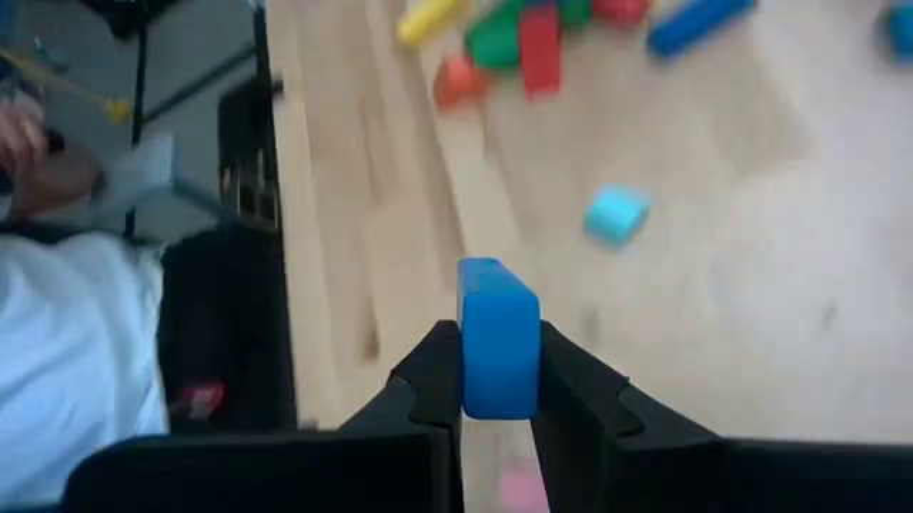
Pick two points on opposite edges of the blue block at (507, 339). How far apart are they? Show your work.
Actual size: about 1.5 cm
Edge pixels: (462, 339), (539, 339)
Size in pixels = 539 - 462 = 77 px
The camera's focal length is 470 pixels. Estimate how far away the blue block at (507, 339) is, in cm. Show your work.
Depth = focal length * actual size / size in pixels = 470 * 1.5 / 77 = 9.2 cm
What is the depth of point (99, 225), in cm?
77.8
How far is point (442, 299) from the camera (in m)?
0.36
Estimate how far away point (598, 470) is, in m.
0.06
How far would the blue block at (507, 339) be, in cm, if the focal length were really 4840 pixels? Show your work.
Depth = focal length * actual size / size in pixels = 4840 * 1.5 / 77 = 94.3 cm
